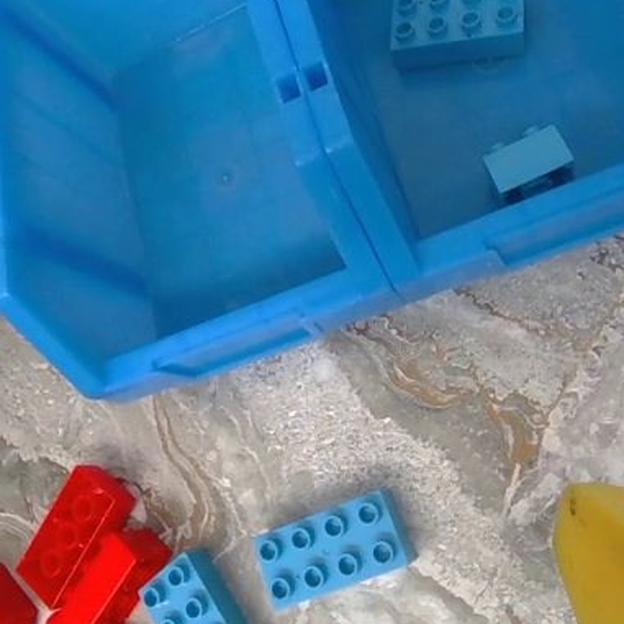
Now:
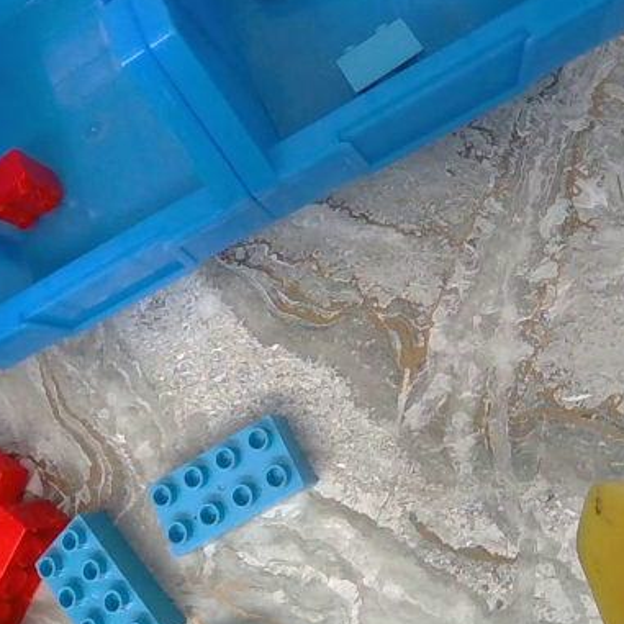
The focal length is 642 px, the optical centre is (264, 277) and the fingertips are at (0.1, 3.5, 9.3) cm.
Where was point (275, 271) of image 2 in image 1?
[394, 346]
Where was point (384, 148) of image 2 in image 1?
[523, 252]
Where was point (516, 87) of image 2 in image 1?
out of view
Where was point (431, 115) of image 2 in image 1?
[577, 229]
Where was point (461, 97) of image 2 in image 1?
[610, 216]
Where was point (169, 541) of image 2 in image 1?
[270, 593]
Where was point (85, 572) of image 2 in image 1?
[188, 609]
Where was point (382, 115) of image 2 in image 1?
[531, 227]
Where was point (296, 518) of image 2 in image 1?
[392, 590]
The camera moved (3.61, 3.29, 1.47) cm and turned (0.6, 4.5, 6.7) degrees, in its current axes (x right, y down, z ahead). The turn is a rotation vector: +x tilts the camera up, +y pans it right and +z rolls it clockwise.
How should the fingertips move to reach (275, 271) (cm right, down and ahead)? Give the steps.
Same point in image 1: (394, 346)
Lens distortion: small
Corrected for the turn = (394, 346) rotated by (-0.6, -4.5, -6.7) degrees = (350, 339)
Parallax in x = 350 - 275 = 75 px
Pixels from centre = 350 - 264 = 86 px
Depth = (focal length * move right - pixels from centre * move ahead) / parallax = (642 * 3.61 - 86 * 1.47) / 75 = (2317.62 - 126.42) / 75 = 2191.2 / 75 = 29.2 cm
Right of the camera = (x - centre x) * depth / focal length = (275 - 264) * 29.2 / 642 = 0.5 cm
Down from the camera = (y - centre y) * depth / focal length = (271 - 277) * 29.2 / 642 = -0.3 cm
From the fingertips = (right, down, depth) - fingertips = (0.5, -0.3, 29.2) - (0.1, 3.5, 9.3) = (0.4, -3.8, 19.9) cm
Would closing now pinch that exact spot? no
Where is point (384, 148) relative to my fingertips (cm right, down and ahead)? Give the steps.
Same point in image 1: (523, 252)
Lens distortion: small
Corrected for the turn = (523, 252) rotated by (-0.6, -4.5, -6.7) degrees = (462, 233)
Parallax in y = 233 - 148 = 85 px
Pixels from centre = 233 - 277 = -44 px
Depth = (focal length * move down - pixels from centre * move ahead) / parallax = (642 * 3.29 - (-44) * 1.47) / 85 = (2112.18 - (-64.68)) / 85 = 2176.86 / 85 = 25.6 cm
Right of the camera = (x - centre x) * depth / focal length = (384 - 264) * 25.6 / 642 = 4.8 cm
Down from the camera = (y - centre y) * depth / focal length = (148 - 277) * 25.6 / 642 = -5.1 cm
From the fingertips = (right, down, depth) - fingertips = (4.8, -5.1, 25.6) - (0.1, 3.5, 9.3) = (4.7, -8.6, 16.3) cm
Would closing now pinch that exact spot? no
